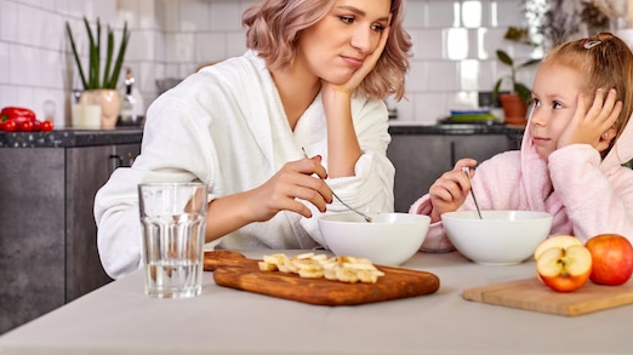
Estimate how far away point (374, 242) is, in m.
1.36
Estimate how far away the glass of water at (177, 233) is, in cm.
116.0
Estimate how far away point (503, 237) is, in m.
1.40
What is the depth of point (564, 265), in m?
1.14
